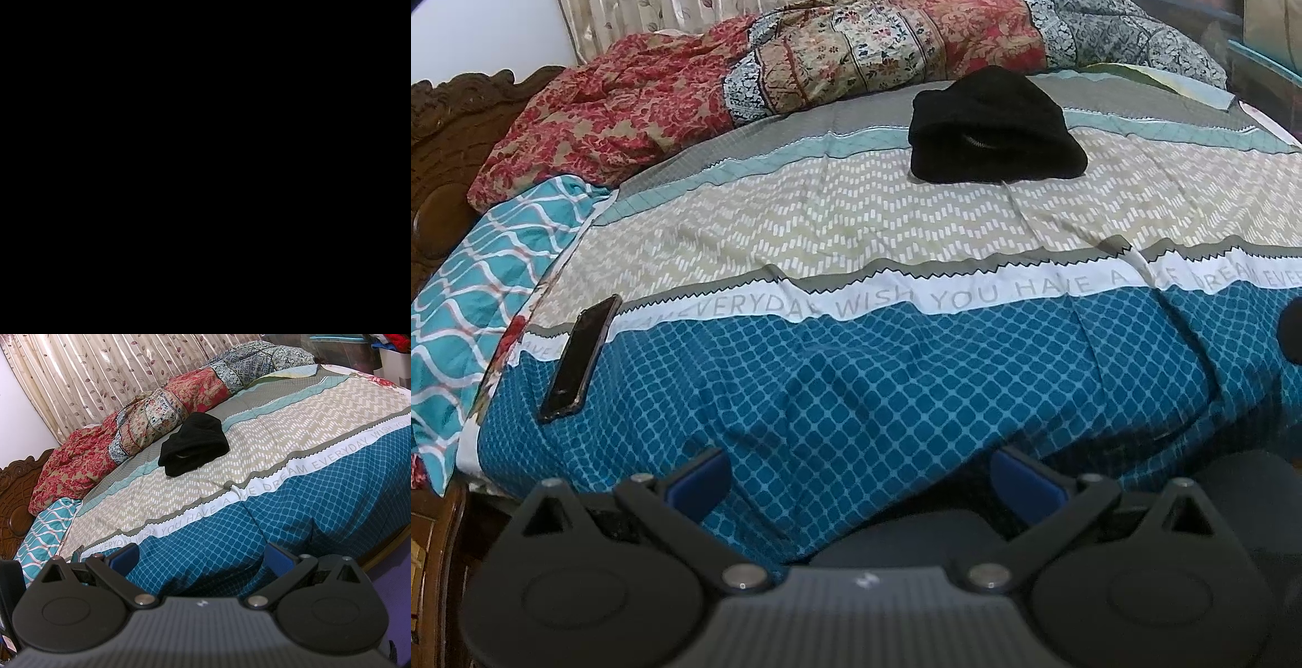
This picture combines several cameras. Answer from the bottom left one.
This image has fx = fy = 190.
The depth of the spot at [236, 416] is 622 millimetres.
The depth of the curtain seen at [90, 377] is 1142 millimetres.
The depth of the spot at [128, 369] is 1177 millimetres.
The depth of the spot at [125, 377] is 1208 millimetres.
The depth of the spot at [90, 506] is 793 millimetres.
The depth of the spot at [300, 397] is 519 millimetres.
